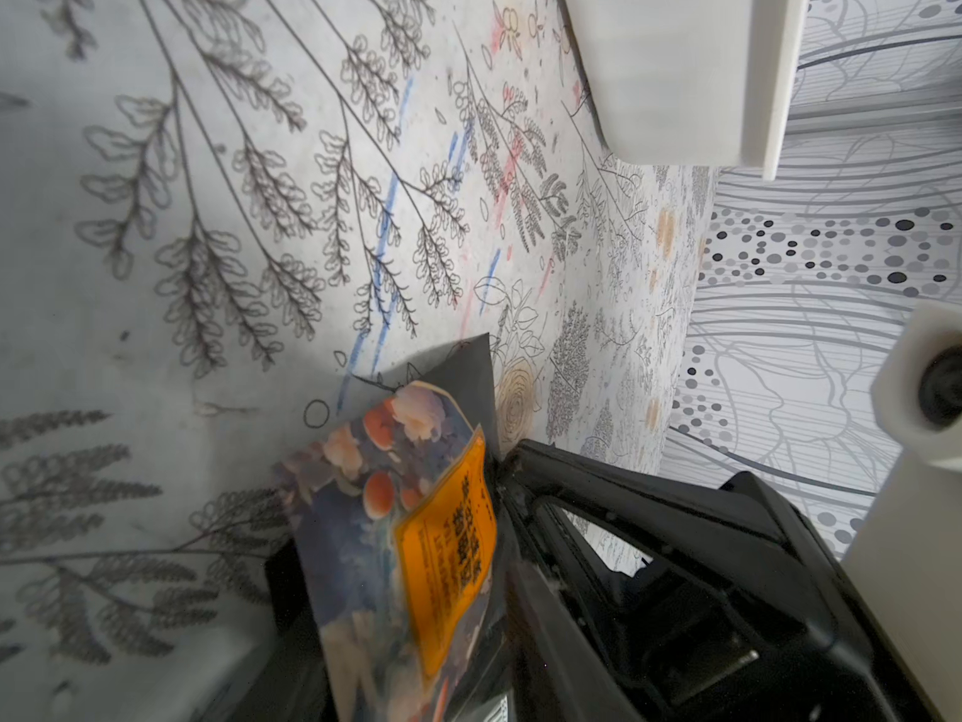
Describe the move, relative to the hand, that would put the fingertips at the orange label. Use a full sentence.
The gripper-frame move from the fingertips to the orange label is 0.5 cm right, 0.8 cm up and 0.7 cm forward.
